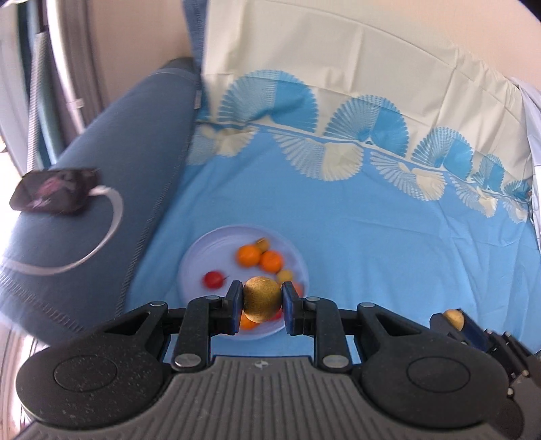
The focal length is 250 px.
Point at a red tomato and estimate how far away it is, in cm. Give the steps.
Location: (213, 280)
Endpoints: (202, 280), (224, 280)
Size in pixels = 224 - 202 = 22 px
Real size ≈ 3.2 cm
Distance = focal length × real size / size in pixels = 250 × 3.2 / 22 = 36.4 cm
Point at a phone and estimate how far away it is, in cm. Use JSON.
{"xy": [53, 191], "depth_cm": 23.7}
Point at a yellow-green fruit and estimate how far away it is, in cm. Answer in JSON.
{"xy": [262, 292], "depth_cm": 12.7}
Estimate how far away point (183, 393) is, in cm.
4.7
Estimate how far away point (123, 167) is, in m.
0.324
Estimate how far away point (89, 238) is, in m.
0.242
